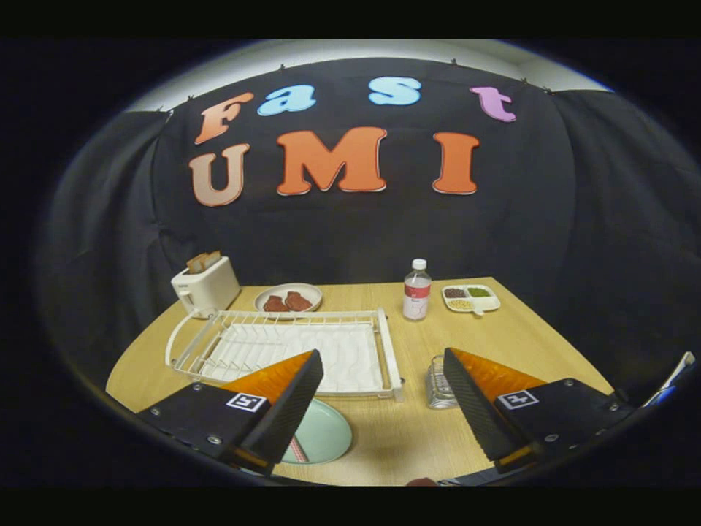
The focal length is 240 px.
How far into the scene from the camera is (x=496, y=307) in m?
0.562

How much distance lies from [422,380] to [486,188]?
0.735m

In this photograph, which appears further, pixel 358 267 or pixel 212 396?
pixel 358 267

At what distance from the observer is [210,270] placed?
0.582m

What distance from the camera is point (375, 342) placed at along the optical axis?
0.494m

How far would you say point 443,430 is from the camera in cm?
26.4

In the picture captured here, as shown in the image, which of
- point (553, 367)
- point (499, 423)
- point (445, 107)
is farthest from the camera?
point (445, 107)

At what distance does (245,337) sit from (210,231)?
562 mm

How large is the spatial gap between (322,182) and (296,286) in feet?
1.305

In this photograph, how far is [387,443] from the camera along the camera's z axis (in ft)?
0.840

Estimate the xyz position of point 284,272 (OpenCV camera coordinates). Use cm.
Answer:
(-25.7, 4.2, 90.2)

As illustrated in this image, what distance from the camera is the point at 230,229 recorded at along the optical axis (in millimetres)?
832

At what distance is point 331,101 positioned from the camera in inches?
23.84

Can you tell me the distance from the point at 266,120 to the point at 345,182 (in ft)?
1.276

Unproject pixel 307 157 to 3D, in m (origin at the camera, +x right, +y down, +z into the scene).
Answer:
(-0.149, -0.393, 0.703)

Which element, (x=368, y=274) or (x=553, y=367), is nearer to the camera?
(x=553, y=367)

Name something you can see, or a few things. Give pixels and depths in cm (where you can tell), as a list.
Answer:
- bench (523, 332): 46.1 cm
- pale wooden tabletop (413, 438): 25.9 cm
- white wire dish rack (282, 347)

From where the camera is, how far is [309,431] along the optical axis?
0.272 metres
